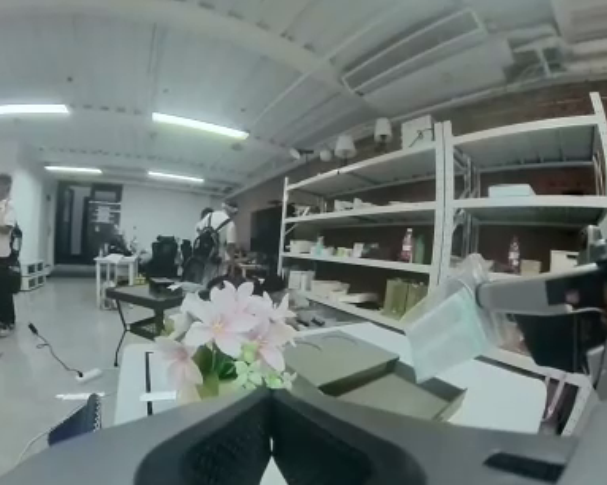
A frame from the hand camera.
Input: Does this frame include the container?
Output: yes
